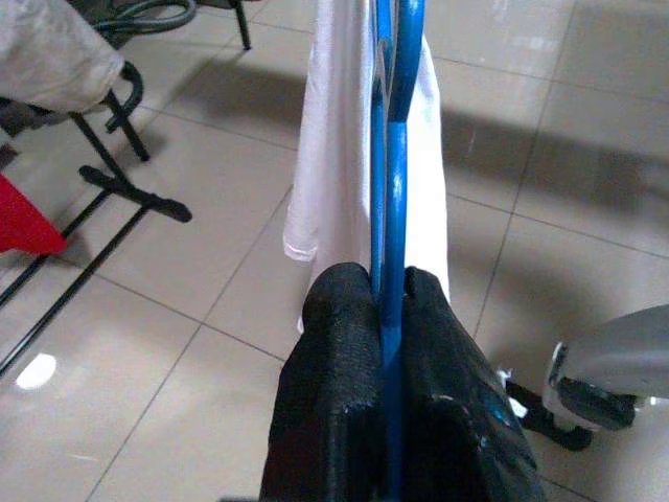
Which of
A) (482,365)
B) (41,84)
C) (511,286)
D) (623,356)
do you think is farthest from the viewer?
(511,286)

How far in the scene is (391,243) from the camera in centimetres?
7.4

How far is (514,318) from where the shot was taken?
0.90 meters

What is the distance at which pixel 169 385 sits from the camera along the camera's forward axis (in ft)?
2.77

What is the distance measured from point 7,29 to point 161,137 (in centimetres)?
56.5

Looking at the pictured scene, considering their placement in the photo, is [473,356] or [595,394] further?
[595,394]

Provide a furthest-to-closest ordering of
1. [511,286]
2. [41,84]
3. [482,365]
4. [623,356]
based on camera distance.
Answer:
[511,286] > [41,84] > [623,356] > [482,365]

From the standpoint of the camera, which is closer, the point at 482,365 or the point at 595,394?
the point at 482,365

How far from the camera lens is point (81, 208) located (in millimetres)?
1078

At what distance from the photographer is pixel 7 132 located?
4.027 feet

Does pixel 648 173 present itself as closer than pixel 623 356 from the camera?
No

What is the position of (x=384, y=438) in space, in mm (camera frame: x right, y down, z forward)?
(7, 28, 61)

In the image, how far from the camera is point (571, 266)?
947 millimetres

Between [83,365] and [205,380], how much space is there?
0.26 metres

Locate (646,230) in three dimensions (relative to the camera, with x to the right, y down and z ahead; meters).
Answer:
(0.720, -0.043, 0.974)

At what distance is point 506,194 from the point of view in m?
1.06

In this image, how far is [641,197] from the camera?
102.0 cm

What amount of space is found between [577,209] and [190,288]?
0.93 m

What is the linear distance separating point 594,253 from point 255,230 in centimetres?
78.7

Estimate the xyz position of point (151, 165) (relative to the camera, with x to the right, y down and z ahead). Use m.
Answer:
(-0.503, -0.226, 1.138)

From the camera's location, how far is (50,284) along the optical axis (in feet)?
3.17

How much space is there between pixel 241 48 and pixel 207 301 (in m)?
0.88
